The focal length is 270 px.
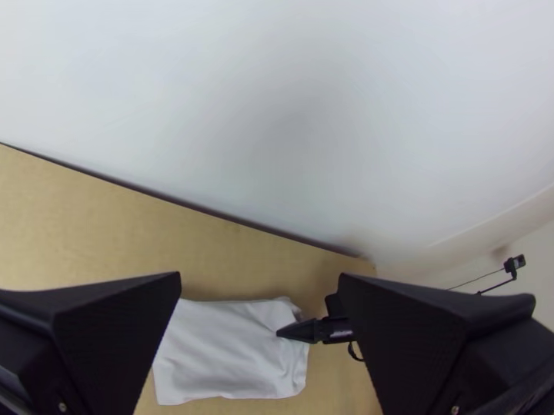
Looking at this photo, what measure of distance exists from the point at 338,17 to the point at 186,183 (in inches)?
14.78

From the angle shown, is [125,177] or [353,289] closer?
[353,289]

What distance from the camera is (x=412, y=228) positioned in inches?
31.14

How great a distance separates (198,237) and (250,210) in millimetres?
137

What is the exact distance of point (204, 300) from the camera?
44.9cm

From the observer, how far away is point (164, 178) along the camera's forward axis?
453 millimetres

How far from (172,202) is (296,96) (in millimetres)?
341

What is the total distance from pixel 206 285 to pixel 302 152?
0.29 metres

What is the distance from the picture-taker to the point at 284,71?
289 mm

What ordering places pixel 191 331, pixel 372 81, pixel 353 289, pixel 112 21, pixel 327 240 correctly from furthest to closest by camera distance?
pixel 327 240 → pixel 191 331 → pixel 372 81 → pixel 112 21 → pixel 353 289

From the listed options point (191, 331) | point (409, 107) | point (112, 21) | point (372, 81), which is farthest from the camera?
point (191, 331)

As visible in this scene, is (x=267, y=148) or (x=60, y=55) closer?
(x=60, y=55)

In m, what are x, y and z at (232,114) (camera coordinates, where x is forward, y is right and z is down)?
(0.344, -0.059, -0.127)

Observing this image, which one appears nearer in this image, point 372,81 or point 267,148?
point 372,81

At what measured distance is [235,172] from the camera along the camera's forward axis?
461mm

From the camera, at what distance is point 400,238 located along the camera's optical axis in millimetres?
865

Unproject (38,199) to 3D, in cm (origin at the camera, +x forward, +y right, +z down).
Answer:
(30.1, -38.3, -1.5)

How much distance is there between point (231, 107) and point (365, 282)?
30.7 centimetres

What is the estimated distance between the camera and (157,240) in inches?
17.17

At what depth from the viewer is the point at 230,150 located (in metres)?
0.41

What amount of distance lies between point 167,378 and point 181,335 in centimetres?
8.3

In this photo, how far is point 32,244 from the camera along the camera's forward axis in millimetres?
273

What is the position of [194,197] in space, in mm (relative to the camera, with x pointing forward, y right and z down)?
(519, -166, -20)
